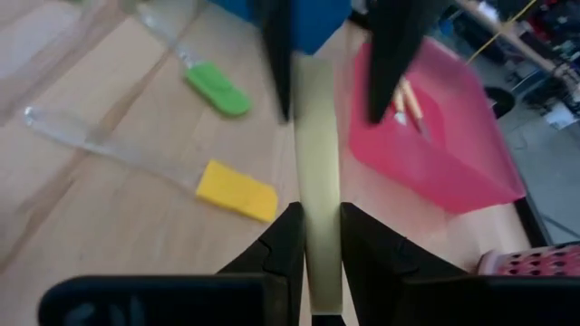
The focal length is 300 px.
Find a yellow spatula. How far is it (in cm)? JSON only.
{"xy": [237, 191], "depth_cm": 21.5}
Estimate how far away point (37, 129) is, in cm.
17.7
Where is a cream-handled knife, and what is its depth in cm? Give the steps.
Pixel: (317, 163)
Opposite edges: (299, 191), (339, 188)
Apparent span = sqrt((339 - 299)^2 + (191 - 188)^2) = 40 px
Real span: about 1.4 cm
Depth = focal length * real span / apparent span = 300 * 1.4 / 40 = 10.5 cm
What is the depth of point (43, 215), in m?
0.155
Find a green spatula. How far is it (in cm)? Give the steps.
Pixel: (218, 91)
Opposite edges: (139, 17), (243, 112)
Apparent span = sqrt((243 - 139)^2 + (112 - 17)^2) = 141 px
Real span: about 13.1 cm
Depth = focal length * real span / apparent span = 300 * 13.1 / 141 = 27.9 cm
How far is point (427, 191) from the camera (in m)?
0.317
